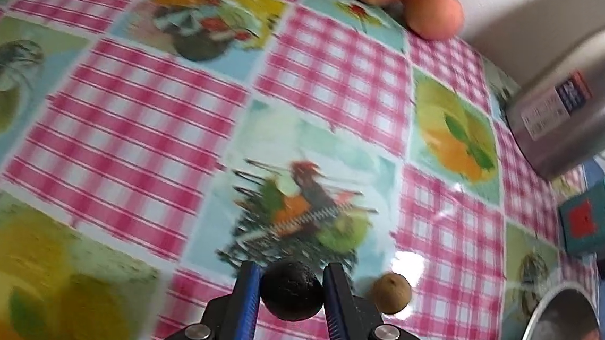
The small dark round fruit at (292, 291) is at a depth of 11 centimeters.
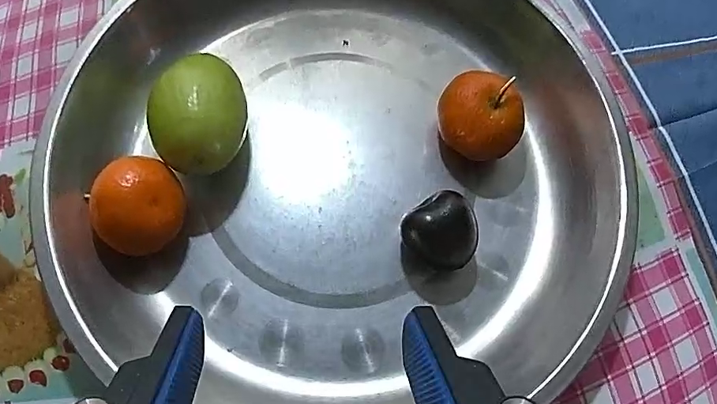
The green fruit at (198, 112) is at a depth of 16 centimeters.
